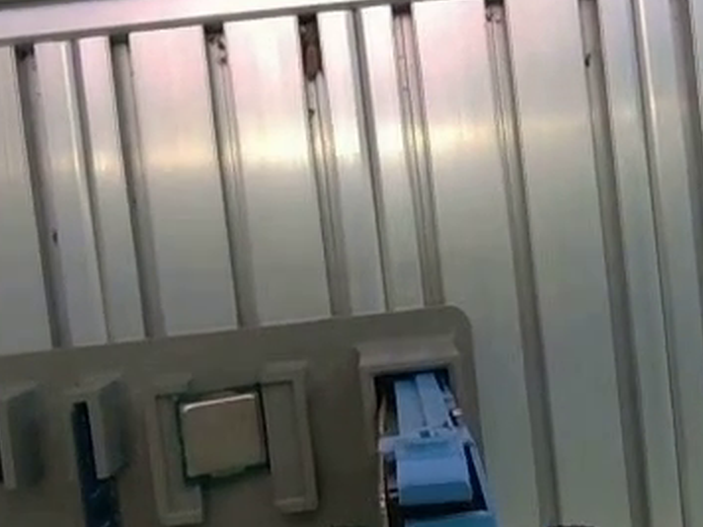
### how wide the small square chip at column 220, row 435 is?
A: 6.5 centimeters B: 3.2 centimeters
B

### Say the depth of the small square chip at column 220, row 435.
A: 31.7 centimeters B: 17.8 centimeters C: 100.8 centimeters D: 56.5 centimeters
A

